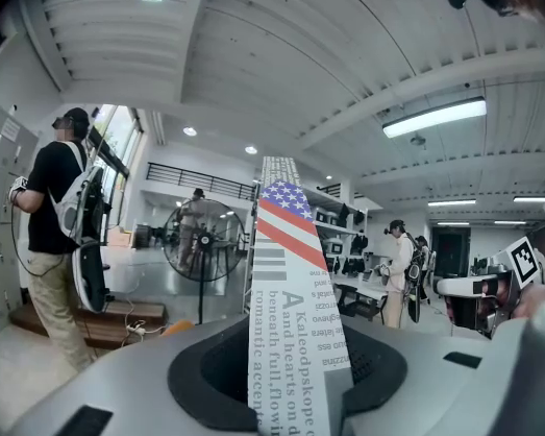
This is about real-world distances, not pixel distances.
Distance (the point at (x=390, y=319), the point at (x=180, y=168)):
8.70 metres.
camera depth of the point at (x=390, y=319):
1.40 metres.
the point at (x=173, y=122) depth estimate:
5.37 metres.
